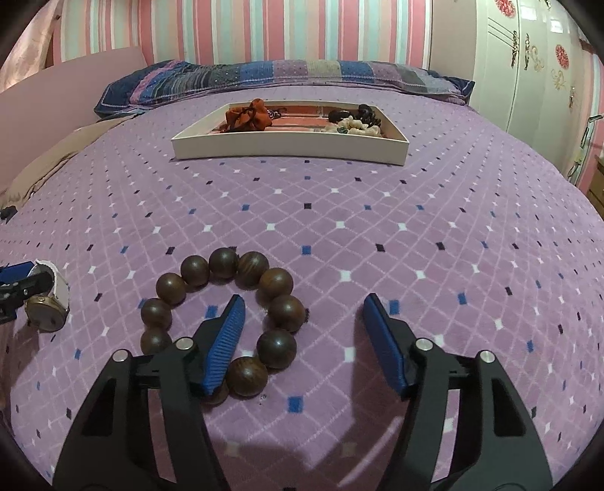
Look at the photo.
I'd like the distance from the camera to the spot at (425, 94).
0.948 metres.
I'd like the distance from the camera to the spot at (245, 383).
0.086 metres.
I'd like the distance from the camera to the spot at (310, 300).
0.132 metres.
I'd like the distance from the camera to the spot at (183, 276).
0.132 metres.
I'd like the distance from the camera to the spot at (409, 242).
0.167 metres.
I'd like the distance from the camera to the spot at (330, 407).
0.088 metres.
